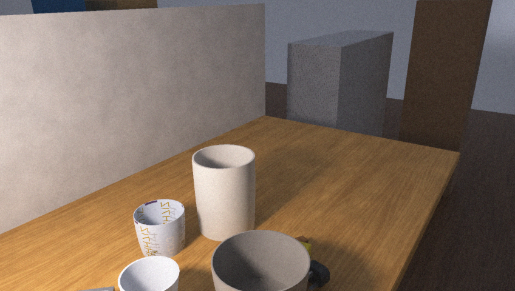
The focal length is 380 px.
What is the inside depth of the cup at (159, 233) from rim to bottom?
7.7 cm

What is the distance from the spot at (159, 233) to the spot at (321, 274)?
29.7 cm

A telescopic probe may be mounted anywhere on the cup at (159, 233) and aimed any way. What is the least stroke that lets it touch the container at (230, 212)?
3.2 cm

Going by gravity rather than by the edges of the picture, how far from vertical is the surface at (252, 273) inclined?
11°

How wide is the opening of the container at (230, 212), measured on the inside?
11.9 cm

